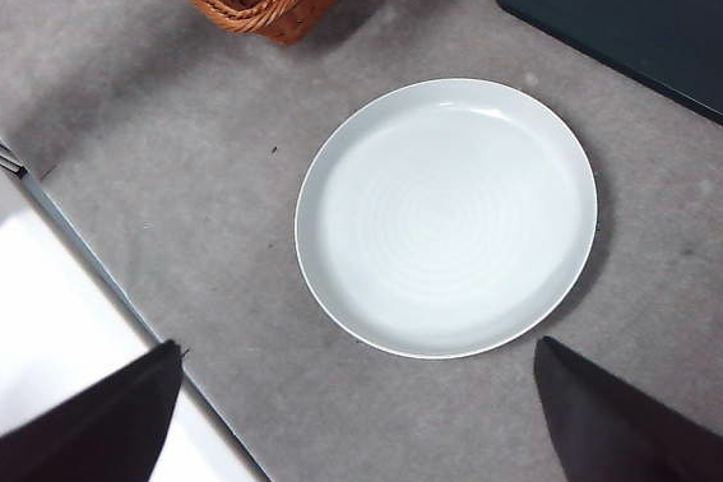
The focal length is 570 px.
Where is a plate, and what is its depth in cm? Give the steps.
Pixel: (446, 214)
Opposite edges: (295, 218), (597, 218)
Size in pixels = 597 − 295 = 302 px
True size ≈ 18.5 cm
Distance from the camera = focal length × true size / size in pixels = 570 × 18.5 / 302 = 34.9 cm
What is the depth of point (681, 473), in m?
0.075
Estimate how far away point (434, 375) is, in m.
0.334
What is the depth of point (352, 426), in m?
0.338
